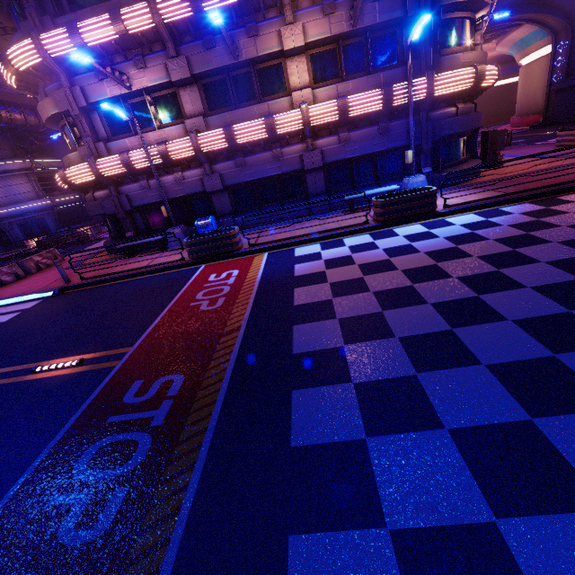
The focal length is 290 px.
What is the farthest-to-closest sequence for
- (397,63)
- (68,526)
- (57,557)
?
(397,63) > (68,526) > (57,557)

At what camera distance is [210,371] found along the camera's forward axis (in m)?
5.20

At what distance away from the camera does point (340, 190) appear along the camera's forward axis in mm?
14820

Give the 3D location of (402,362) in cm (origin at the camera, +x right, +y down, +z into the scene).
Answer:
(175, 115, 439)

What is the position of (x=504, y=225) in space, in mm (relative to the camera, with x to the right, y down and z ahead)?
(6450, -1830, 8547)

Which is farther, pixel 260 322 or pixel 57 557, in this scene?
pixel 260 322

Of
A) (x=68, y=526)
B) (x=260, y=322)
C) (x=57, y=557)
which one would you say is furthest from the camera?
(x=260, y=322)

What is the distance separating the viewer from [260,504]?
9.80ft

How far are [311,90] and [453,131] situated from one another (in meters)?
6.75

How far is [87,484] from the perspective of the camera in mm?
3631

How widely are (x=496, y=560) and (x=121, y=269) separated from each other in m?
14.5

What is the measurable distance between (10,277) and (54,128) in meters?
8.38

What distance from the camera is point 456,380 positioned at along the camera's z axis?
388cm

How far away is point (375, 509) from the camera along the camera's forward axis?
2732mm

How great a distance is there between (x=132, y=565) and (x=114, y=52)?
55.6 ft

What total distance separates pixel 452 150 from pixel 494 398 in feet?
48.3

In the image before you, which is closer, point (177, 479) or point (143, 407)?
point (177, 479)

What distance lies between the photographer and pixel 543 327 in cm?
443

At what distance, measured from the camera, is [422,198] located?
10.5 meters

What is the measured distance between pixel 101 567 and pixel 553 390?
5248mm

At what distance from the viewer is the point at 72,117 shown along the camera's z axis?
13758 millimetres

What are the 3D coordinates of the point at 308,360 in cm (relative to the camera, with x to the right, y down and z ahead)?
(36, 125, 489)

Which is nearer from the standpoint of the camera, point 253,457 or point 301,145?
point 253,457
